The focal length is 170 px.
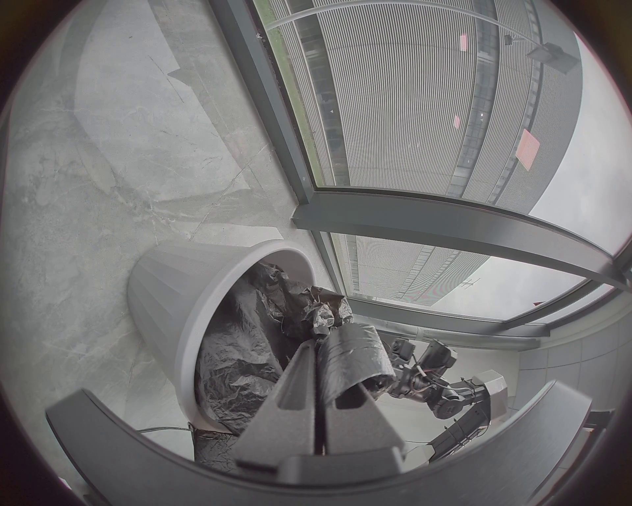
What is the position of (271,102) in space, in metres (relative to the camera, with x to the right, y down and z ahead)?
(-0.106, -0.352, 0.308)

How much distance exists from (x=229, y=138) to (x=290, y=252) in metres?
0.30

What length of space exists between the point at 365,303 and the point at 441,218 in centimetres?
138.2

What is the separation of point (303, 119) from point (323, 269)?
781 millimetres

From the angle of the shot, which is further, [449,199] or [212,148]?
[449,199]

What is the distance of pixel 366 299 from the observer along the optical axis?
1.64m

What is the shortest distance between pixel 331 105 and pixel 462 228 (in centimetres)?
50.4

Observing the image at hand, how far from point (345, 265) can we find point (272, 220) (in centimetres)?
73.7

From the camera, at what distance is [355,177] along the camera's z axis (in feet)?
1.71

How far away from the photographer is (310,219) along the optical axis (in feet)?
1.84

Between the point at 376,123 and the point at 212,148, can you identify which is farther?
the point at 376,123

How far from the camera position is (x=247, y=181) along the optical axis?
367 mm

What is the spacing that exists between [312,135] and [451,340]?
2056 millimetres

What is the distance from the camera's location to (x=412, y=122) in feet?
1.01

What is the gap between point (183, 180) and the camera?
227 millimetres

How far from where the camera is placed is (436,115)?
0.883 feet

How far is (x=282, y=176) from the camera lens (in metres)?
0.48

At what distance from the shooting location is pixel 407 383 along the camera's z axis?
9.45 inches

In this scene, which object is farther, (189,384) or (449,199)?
(449,199)

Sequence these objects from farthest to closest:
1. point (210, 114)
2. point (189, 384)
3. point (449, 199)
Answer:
1. point (449, 199)
2. point (210, 114)
3. point (189, 384)

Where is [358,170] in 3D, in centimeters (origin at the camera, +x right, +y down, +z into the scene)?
(13.0, -26.1, 49.5)

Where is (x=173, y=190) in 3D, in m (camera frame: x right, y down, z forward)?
(-0.231, -0.103, 0.215)

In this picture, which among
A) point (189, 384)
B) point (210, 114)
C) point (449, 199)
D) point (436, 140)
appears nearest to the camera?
point (189, 384)
